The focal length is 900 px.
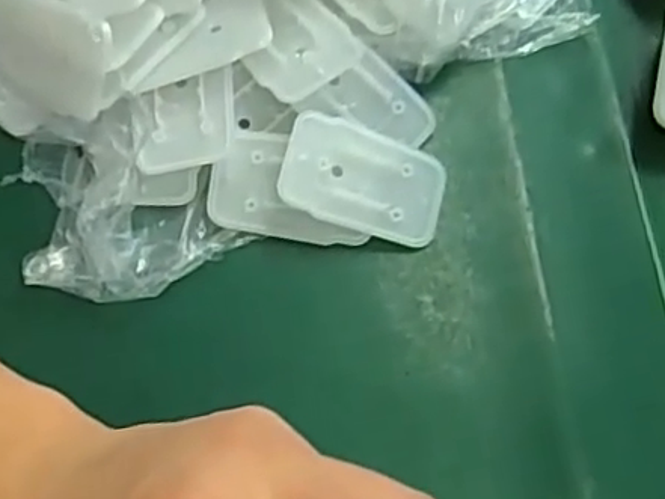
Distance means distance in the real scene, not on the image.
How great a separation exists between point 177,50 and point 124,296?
0.354ft

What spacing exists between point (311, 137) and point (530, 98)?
10.3 centimetres

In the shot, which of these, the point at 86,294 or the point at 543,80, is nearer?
the point at 86,294

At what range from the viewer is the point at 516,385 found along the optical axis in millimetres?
355

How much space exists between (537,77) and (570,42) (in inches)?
0.88

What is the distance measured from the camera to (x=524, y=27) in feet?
1.334

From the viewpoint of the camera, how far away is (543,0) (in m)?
0.410

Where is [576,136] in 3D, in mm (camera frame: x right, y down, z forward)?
(106, -49, 393)

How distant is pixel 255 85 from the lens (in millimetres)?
388

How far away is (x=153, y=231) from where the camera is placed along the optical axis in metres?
0.373

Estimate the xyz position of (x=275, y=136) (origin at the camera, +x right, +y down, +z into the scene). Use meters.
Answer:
(-0.024, -0.048, 0.379)

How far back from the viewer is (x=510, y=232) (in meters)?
0.375

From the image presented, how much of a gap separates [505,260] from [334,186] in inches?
3.02

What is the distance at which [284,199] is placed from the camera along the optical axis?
1.200ft

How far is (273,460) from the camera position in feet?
0.673

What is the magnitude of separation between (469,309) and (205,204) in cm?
11.7

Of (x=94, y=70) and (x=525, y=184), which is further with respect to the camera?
(x=525, y=184)

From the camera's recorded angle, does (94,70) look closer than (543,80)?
Yes

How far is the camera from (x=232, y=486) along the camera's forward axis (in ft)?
0.648

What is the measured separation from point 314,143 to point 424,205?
0.053 metres

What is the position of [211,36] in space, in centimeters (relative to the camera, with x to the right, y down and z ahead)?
(-5.2, -9.1, 38.2)
